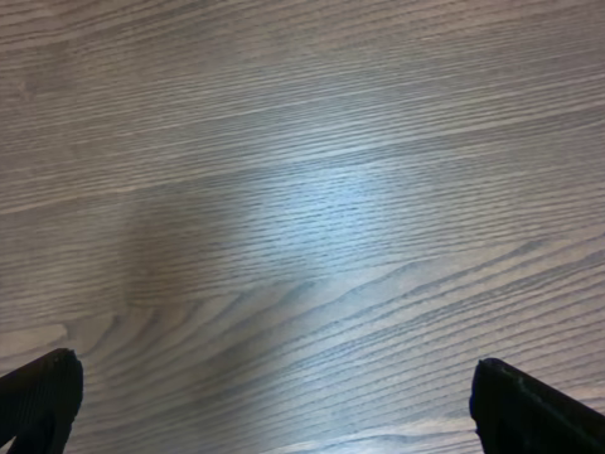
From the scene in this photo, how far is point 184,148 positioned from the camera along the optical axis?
306mm

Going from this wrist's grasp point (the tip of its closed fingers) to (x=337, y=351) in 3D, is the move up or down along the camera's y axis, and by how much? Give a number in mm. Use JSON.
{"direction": "down", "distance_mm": 60}

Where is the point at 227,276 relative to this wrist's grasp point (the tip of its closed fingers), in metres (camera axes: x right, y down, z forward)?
(-0.050, 0.003, 0.211)

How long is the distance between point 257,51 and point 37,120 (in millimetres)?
175

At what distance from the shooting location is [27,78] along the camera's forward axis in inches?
11.61

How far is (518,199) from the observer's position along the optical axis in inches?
13.07

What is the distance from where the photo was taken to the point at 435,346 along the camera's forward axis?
1.052 ft

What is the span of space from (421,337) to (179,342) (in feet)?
0.604

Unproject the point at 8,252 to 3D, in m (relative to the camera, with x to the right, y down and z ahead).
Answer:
(-0.218, 0.019, 0.289)

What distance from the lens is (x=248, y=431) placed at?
0.303 metres

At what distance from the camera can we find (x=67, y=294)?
0.292m

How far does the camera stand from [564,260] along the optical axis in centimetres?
33.4

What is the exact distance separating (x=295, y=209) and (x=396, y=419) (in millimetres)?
177

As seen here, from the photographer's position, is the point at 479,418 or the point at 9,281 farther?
the point at 9,281

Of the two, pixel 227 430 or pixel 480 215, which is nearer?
pixel 227 430

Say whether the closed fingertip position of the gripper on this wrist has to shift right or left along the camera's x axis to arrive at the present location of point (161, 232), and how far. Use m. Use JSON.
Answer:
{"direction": "left", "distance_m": 0.099}

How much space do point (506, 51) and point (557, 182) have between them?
0.113 m

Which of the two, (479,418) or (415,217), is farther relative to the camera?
(415,217)

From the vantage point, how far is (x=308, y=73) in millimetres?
318

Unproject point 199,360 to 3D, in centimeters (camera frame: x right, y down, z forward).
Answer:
(-7.7, 9.9, 30.1)

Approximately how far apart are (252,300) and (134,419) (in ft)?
0.405

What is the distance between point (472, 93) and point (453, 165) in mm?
60

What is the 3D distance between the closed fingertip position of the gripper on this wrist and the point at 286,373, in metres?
0.226

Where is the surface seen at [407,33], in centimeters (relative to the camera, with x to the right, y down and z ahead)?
(8.3, -15.3, 32.7)

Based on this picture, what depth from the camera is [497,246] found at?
0.329m
